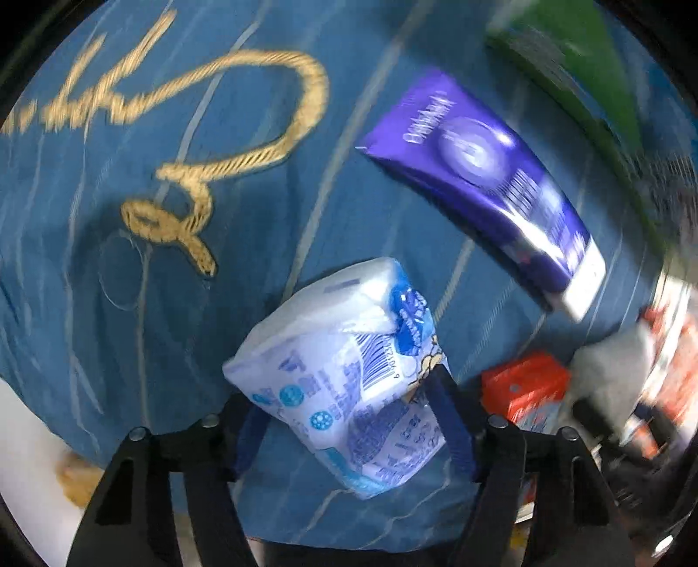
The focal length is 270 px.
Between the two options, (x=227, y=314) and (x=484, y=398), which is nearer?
(x=227, y=314)

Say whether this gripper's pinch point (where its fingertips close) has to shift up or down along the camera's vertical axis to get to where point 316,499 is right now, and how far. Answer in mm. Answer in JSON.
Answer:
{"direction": "down", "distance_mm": 102}

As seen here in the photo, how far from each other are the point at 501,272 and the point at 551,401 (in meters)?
0.090

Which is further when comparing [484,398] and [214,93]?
[484,398]

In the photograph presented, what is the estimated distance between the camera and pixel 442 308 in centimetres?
11.5

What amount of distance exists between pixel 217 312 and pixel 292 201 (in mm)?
55

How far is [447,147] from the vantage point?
3.37 inches

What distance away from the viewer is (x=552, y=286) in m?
0.108

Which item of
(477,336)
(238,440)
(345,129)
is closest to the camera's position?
(238,440)

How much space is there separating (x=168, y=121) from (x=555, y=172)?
0.184 meters

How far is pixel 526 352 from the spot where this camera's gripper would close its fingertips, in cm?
10.3

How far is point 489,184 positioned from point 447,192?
0.72 inches

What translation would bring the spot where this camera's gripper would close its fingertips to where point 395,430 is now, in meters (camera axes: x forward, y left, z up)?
(-0.028, -0.019, -0.020)

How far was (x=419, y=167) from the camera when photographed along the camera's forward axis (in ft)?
0.294

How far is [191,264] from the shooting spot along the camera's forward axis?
9.6cm

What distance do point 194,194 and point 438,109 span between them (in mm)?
101

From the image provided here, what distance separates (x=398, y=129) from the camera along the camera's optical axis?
0.284 ft

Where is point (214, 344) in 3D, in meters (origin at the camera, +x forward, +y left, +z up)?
(0.108, 0.061, -0.020)

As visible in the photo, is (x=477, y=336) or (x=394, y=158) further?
(x=477, y=336)

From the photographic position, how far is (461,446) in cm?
7.1

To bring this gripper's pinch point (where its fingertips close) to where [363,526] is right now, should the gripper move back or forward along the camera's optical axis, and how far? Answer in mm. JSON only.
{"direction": "forward", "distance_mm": 32}

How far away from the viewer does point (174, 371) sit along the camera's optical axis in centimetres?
11.0

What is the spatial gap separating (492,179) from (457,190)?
0.055 ft

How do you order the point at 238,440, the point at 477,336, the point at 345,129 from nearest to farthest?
the point at 238,440 < the point at 345,129 < the point at 477,336

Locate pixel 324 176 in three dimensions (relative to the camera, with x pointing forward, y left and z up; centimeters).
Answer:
(9.2, 1.0, 4.5)

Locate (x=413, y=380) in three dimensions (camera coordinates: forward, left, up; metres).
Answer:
(0.100, -0.024, -0.032)

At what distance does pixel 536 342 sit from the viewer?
130mm
